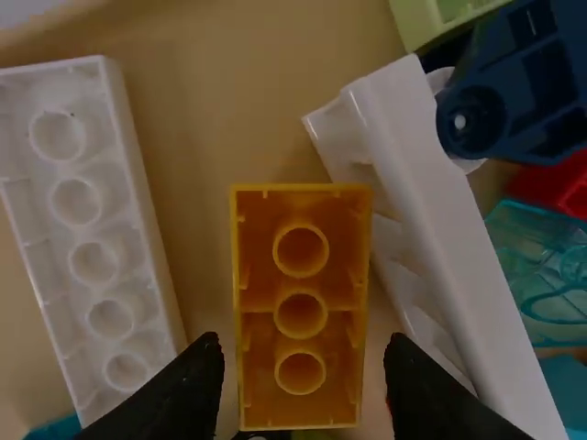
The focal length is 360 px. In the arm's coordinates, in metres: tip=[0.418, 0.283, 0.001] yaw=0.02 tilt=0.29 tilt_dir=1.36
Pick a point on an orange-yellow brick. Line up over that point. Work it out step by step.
Orange-yellow brick: pixel (301, 316)
Where the gripper would land: (303, 353)
Error right in the picture ~ -0.001 m
Error up in the picture ~ 0.013 m
Picture right, in the arm's axes = (cos(yaw), sin(yaw)) = (cos(0.02), sin(0.02)) = (1.000, 0.020)
Picture up, in the arm's axes = (-sin(yaw), cos(yaw)) = (-0.020, 1.000)
Move = error right * picture right + error up * picture up = -0.001 * (1.000, 0.020) + 0.013 * (-0.020, 1.000) = (-0.001, 0.013) m
Target = tip + move = (0.418, 0.283) + (-0.001, 0.013) = (0.417, 0.296) m
Distance to move = sqrt((-0.001)**2 + 0.013**2) = 0.013 m
Lined up to begin with (within 0.02 m)? 0.013 < 0.02, so yes
